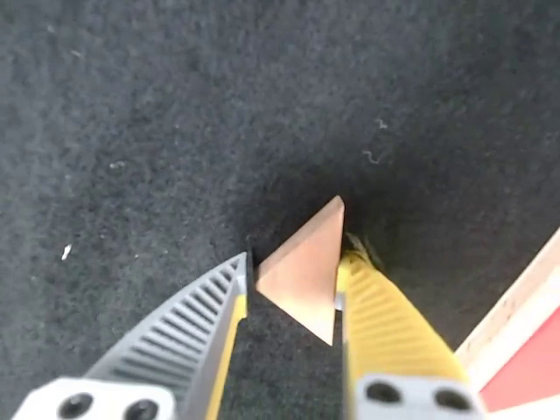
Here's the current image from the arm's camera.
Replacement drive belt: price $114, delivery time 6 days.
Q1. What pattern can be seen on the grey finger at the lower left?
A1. It has a row of parallel ridges or slats along it.

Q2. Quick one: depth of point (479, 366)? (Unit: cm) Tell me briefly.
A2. Roughly 13.0cm.

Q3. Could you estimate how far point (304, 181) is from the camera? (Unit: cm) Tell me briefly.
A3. 10.3cm, roughly.

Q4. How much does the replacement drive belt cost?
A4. The replacement drive belt costs $114.

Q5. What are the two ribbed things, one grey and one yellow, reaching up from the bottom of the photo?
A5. Gripper fingers

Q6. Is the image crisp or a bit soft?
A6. A bit soft

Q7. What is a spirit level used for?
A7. A spirit level is used to check whether a surface is perfectly horizontal or vertical.

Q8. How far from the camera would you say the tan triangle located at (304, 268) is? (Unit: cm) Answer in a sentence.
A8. It's about 10.7cm away.

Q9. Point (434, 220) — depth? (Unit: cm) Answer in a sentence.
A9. Point (434, 220) sits about 11.1cm away.

